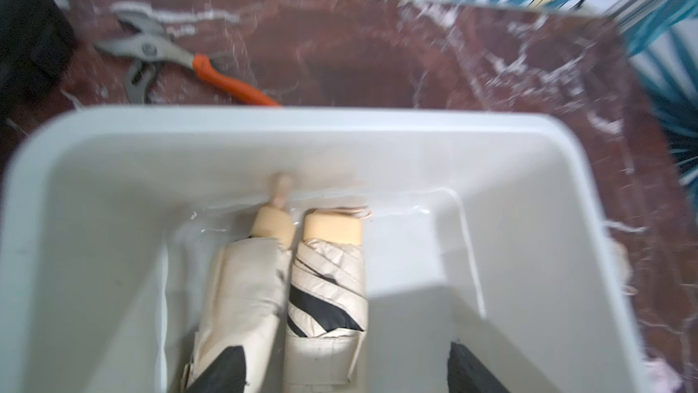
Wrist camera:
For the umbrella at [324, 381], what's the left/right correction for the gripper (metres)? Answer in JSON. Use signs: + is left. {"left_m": 0.015}
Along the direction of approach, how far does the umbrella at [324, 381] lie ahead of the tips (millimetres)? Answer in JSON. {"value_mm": 65}
